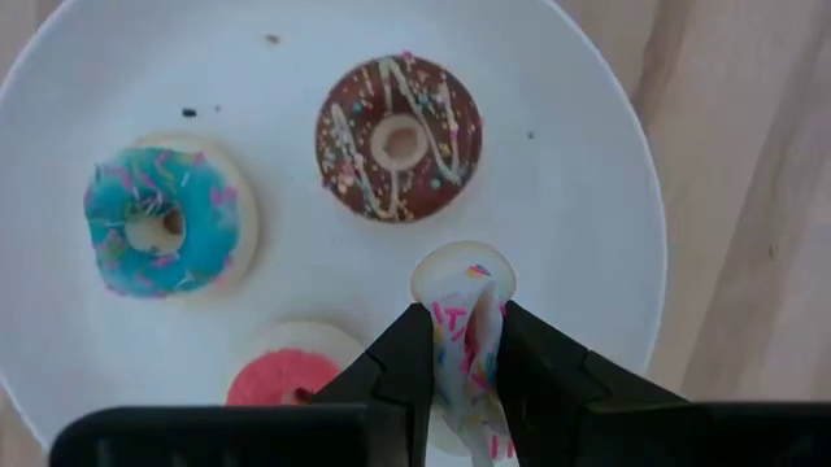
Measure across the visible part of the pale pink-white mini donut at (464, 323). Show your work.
Actual size ≈ 4.7 cm
Edge pixels: (462, 241), (462, 441)
Size in the image = 441 - 241 = 200 px
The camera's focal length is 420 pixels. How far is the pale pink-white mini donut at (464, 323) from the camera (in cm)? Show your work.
Depth = focal length × actual size / size in the image = 420 × 4.7 / 200 = 9.9 cm
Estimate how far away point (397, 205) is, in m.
0.115
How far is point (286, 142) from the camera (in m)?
0.132
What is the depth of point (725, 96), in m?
0.135
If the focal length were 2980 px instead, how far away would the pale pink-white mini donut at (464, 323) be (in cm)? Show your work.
Depth = focal length × actual size / size in the image = 2980 × 4.7 / 200 = 70.0 cm
